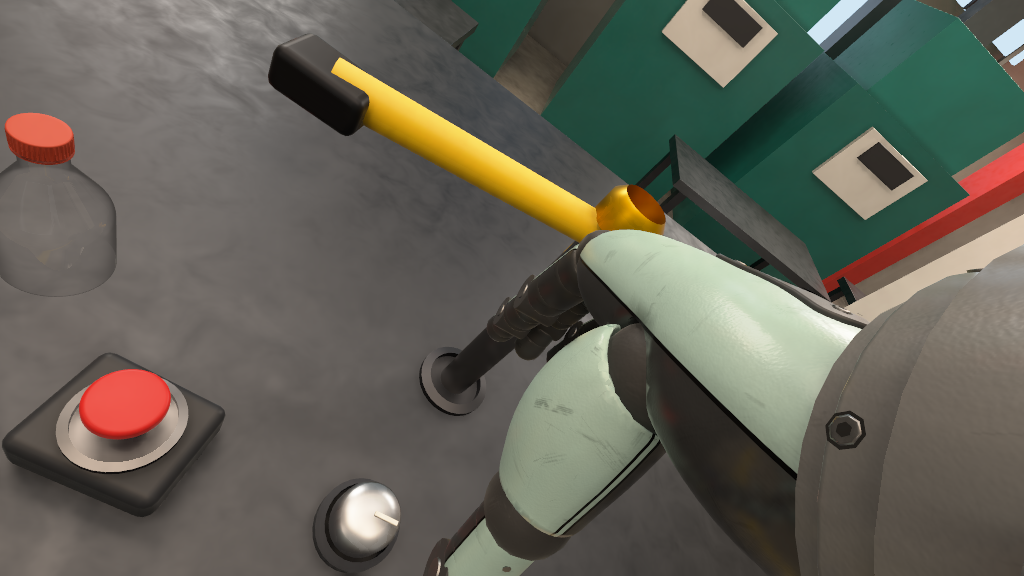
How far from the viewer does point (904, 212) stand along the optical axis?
10.478ft

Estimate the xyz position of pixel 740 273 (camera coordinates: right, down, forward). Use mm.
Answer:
(44, -3, 87)

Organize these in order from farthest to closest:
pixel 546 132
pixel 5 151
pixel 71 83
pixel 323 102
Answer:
pixel 546 132 → pixel 71 83 → pixel 5 151 → pixel 323 102

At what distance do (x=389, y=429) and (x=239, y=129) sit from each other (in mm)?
516

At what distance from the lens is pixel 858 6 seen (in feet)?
12.35

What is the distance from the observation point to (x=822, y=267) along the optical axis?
11.804 ft

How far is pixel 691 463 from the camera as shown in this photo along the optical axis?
2.69 inches

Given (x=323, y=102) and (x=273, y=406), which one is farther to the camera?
(x=273, y=406)

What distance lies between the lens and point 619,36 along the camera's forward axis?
3.02 metres

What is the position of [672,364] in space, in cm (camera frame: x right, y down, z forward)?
(2.6, 1.3, 7.5)

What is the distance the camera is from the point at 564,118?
3.44 m

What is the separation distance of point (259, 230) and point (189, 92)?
0.27 meters

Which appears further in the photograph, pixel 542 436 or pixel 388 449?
pixel 388 449

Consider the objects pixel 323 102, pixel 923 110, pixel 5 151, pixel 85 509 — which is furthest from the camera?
pixel 923 110

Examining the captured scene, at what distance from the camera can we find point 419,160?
91.5 cm

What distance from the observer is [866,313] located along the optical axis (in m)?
1.45

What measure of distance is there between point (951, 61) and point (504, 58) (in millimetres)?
2726

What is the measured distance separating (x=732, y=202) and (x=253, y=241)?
265.1 cm

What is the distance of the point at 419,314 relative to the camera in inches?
27.47

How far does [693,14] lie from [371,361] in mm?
3138

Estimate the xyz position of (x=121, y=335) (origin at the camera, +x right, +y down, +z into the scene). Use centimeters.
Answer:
(-40.0, 4.9, 46.9)

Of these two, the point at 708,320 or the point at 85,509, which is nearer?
the point at 708,320

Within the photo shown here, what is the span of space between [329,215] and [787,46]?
3247mm
